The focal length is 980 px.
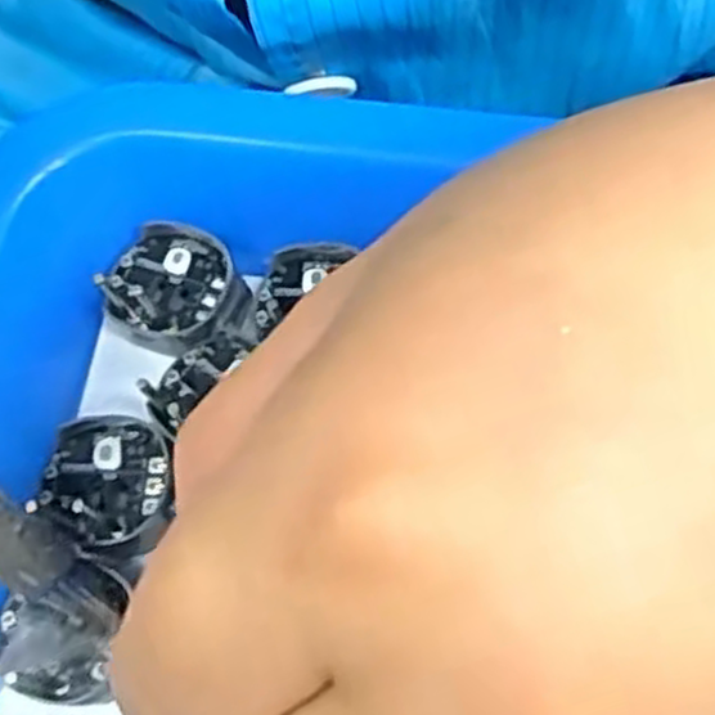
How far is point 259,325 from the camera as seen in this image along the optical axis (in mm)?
209

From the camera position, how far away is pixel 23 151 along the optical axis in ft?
0.681

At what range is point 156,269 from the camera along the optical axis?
21.7cm

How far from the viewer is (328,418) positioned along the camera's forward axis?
94 millimetres

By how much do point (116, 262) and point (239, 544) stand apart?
13.2 centimetres

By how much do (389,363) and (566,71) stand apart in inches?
6.75

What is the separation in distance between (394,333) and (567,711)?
1.52 inches

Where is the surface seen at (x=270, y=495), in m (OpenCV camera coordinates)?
(-0.008, 0.013, 0.095)

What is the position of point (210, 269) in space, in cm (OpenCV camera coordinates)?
(-3.1, -1.9, 21.4)

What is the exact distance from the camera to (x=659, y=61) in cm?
23.3

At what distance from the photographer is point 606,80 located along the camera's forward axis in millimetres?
240

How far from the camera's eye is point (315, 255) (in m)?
0.213

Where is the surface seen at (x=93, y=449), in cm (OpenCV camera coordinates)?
(-5.2, 1.8, 20.3)

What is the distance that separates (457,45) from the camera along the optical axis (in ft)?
0.811

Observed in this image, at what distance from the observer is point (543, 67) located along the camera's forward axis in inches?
9.60

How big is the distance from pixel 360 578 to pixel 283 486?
0.011 meters

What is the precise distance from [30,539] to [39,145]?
0.265 feet

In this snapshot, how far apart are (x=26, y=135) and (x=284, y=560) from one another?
0.146 metres
